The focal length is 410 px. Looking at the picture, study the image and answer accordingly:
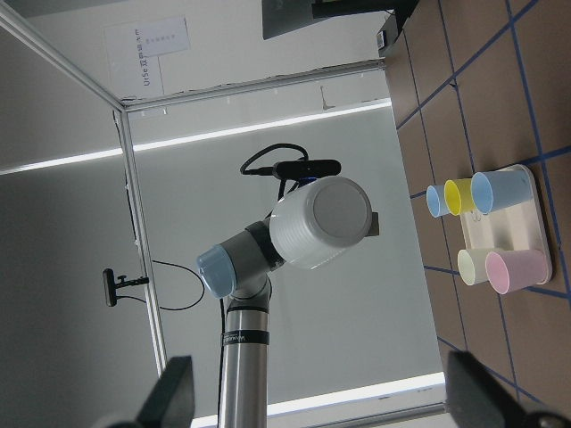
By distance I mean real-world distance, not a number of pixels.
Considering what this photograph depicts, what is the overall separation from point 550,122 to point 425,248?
0.73 m

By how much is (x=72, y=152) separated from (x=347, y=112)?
65.49 inches

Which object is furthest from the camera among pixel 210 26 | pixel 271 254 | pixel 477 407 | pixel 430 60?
pixel 210 26

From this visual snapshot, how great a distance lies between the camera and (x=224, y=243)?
26.40 inches

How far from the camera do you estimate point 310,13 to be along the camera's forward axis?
48.33 inches

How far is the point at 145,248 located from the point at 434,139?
963 millimetres

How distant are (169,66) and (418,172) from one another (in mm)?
1965

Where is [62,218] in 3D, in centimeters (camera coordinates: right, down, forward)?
(-133.5, 2.9, 246.5)

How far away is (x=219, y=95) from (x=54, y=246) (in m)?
1.65

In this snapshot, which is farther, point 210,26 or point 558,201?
point 210,26

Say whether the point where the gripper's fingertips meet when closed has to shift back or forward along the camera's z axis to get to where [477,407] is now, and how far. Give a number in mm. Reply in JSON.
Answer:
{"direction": "back", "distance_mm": 39}

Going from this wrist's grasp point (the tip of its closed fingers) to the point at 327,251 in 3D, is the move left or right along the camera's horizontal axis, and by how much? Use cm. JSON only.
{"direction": "right", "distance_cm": 3.1}

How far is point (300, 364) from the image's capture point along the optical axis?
2373mm

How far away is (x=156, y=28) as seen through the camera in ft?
8.71

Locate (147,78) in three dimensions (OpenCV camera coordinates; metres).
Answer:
(-0.891, -0.869, 2.647)

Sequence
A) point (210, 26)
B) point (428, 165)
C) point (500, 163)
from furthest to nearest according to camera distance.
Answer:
point (210, 26)
point (428, 165)
point (500, 163)

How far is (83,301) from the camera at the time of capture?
244.2 centimetres

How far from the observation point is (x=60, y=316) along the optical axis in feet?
8.01

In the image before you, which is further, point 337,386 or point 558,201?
point 337,386

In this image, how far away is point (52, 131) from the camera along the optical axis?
2.49 metres

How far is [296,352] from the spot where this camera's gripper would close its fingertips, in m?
2.34

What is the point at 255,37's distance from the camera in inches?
104.01

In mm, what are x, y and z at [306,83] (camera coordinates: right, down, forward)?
(67, -459, 1456)

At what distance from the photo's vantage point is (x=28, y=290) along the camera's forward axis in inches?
96.45

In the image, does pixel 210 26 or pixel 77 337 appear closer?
pixel 77 337

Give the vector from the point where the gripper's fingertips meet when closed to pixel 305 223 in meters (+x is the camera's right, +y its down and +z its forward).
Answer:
(0.007, -0.048, 0.262)

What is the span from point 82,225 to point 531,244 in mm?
2380
